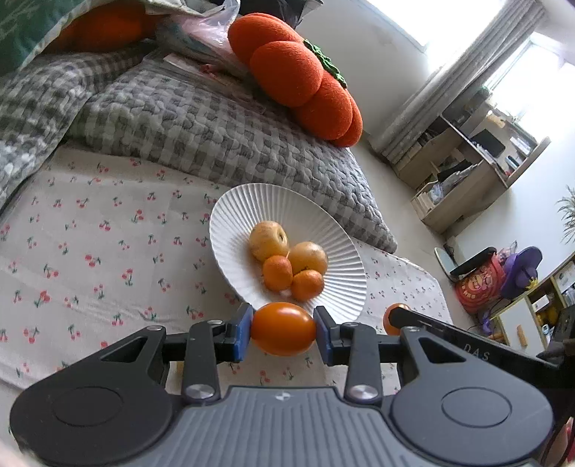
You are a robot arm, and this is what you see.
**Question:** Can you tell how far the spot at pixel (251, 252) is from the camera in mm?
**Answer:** 316

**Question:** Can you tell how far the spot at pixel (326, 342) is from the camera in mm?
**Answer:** 104

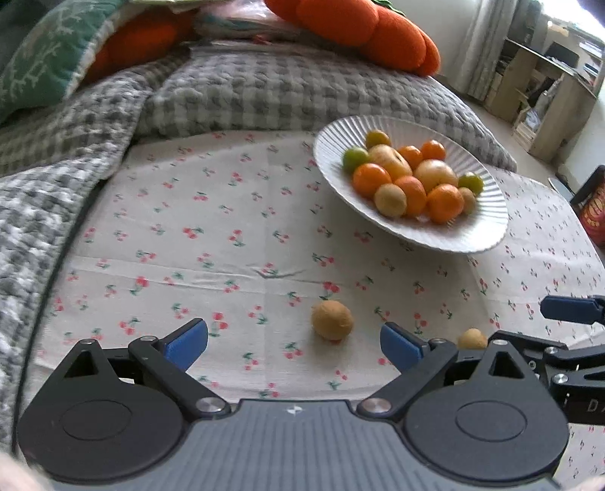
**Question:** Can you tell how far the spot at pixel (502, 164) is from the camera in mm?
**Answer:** 368

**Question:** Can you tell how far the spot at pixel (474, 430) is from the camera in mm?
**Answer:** 44

